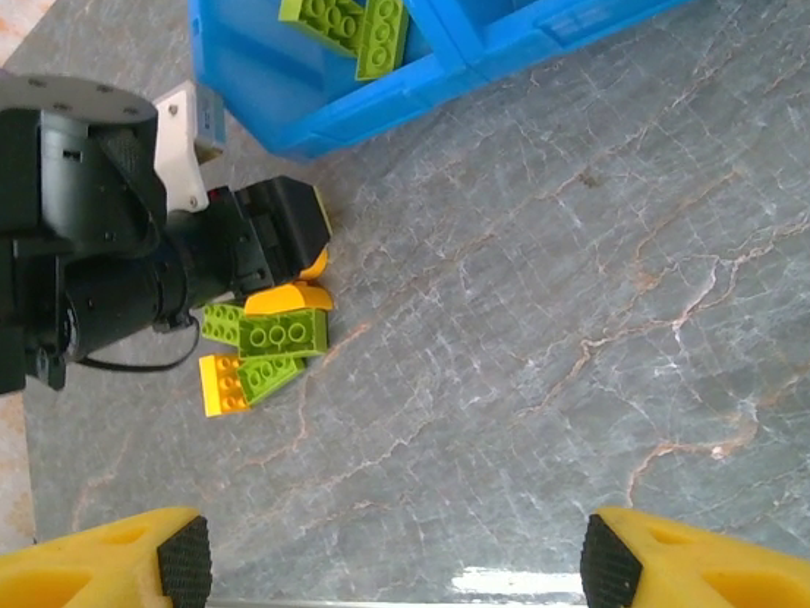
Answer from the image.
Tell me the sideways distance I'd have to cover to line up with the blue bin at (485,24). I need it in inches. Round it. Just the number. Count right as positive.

+2

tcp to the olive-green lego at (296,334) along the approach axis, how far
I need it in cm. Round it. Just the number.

31

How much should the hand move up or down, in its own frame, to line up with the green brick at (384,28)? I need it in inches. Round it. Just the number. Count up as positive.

+3

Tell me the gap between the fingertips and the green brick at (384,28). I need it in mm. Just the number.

374

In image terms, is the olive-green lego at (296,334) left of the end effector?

Yep.

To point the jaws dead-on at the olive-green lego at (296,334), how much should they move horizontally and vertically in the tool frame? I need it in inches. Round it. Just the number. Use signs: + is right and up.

[-3, -5]

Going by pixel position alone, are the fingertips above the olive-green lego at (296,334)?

Nope.

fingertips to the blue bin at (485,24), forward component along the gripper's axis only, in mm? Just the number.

269

